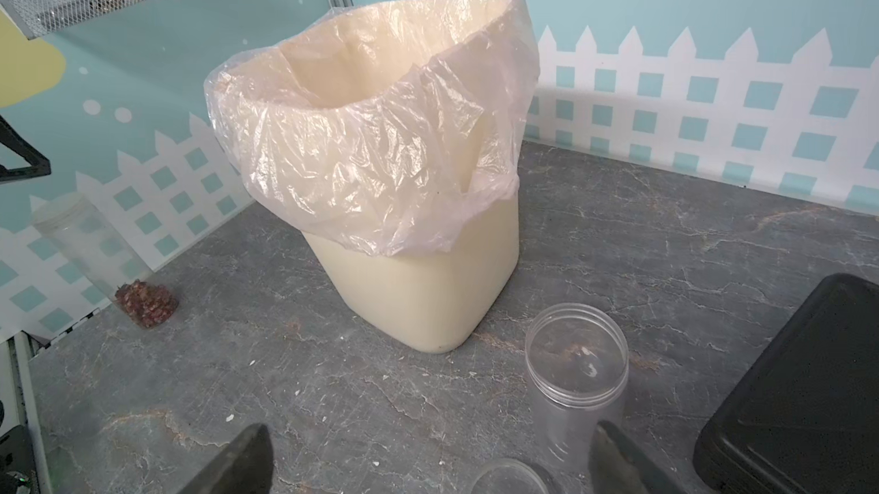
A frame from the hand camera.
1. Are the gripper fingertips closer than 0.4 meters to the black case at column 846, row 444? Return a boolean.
true
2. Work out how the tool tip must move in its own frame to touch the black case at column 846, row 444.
0.239 meters to the right, 0.115 meters down and 0.089 meters forward
